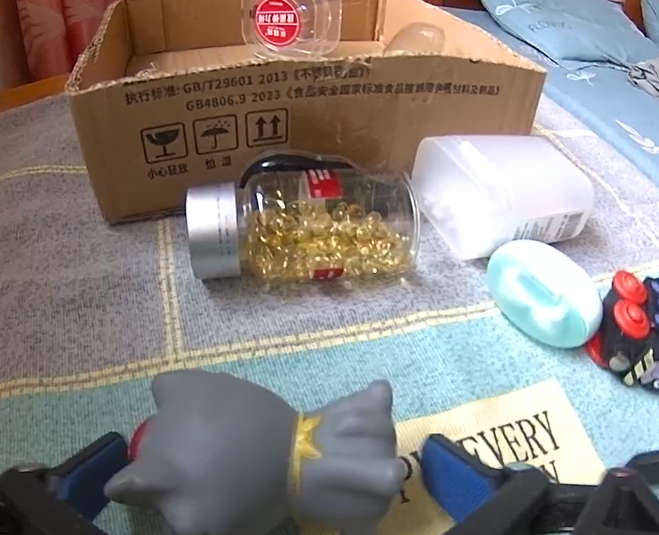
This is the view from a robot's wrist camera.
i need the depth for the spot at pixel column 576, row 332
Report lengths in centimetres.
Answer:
18.6 cm
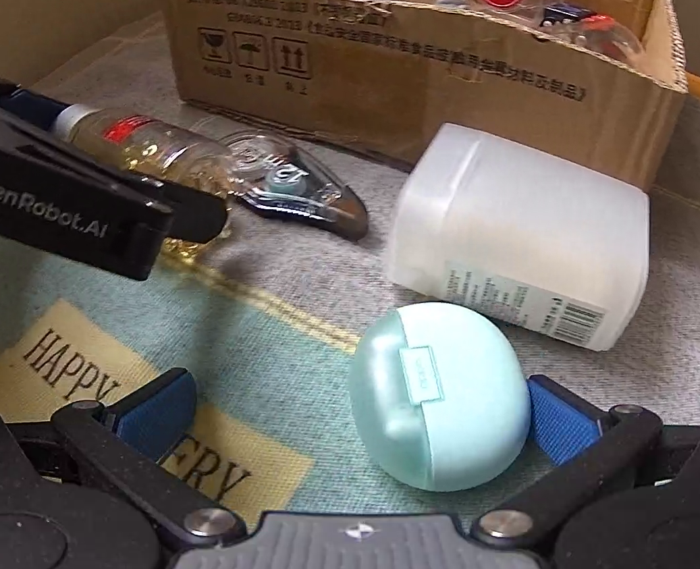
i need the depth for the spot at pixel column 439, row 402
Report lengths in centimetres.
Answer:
11.3 cm
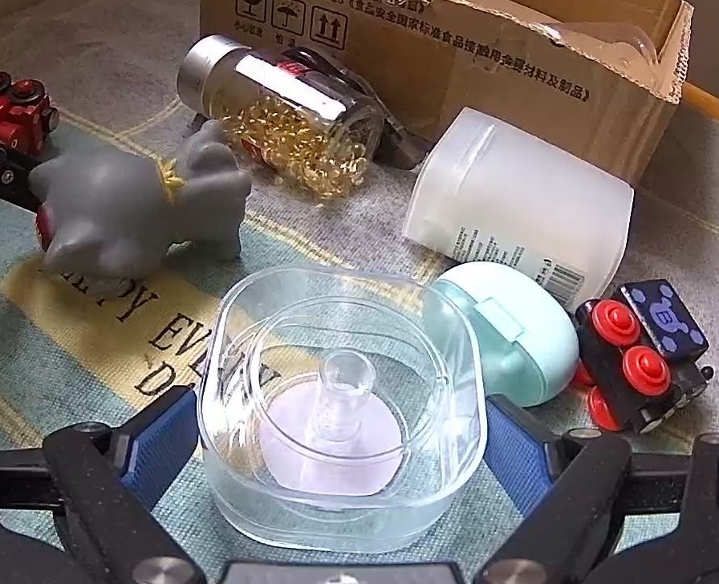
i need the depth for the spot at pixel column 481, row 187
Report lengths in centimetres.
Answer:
21.8 cm
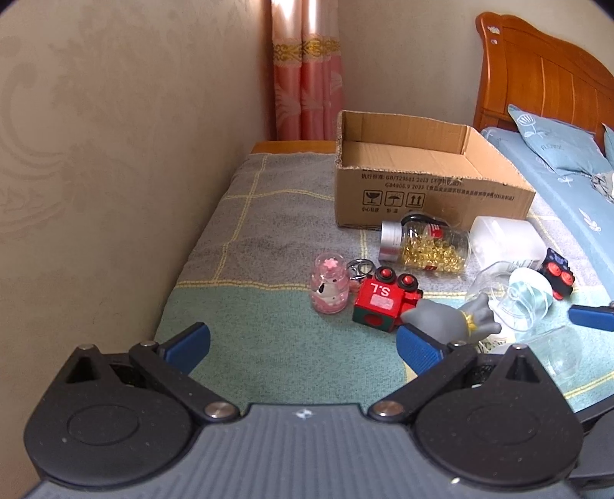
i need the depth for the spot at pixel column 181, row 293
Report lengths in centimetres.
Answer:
27.1 cm
